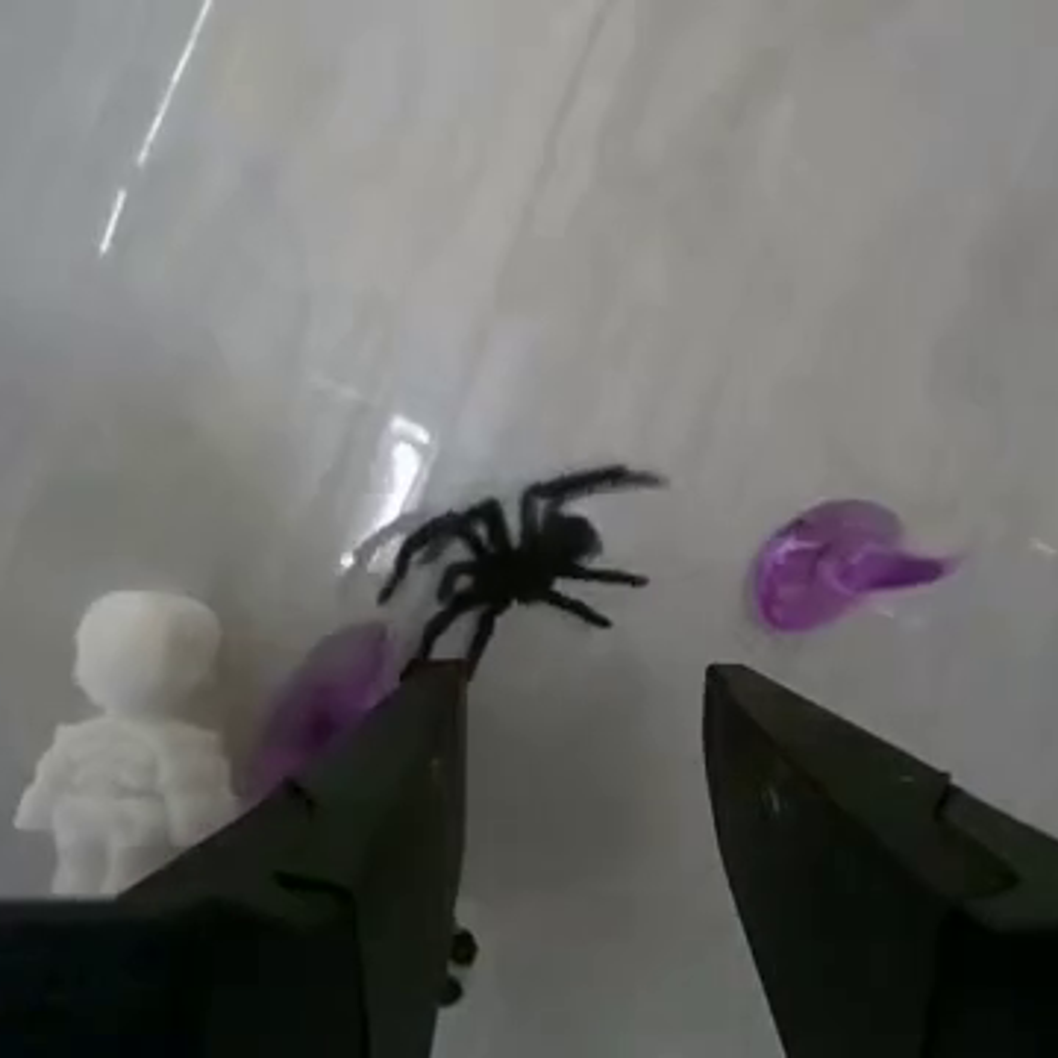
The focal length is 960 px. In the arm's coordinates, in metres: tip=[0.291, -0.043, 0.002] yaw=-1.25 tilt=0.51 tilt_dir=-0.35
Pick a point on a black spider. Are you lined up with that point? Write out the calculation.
Black spider: pixel (509, 559)
Spot straight below the gripper: (563, 696)
Offset right in the image ≈ -0.007 m
Offset up in the image ≈ 0.017 m
Image right, in the arm's axes = (cos(yaw), sin(yaw)) = (cos(-1.25), sin(-1.25)) = (0.315, -0.949)
Image up, in the arm's axes = (-sin(yaw), cos(yaw)) = (0.949, 0.315)
Move = offset right * image right + offset up * image up = -0.007 * (0.315, -0.949) + 0.017 * (0.949, 0.315) = (0.014, 0.012) m
Goal = tip + move = (0.291, -0.043) + (0.014, 0.012) = (0.305, -0.031) m
Distance to move = sqrt(0.014^2 + 0.012^2) = 0.018 m
Lined up (within 0.02 m)? 0.018 < 0.02, so yes
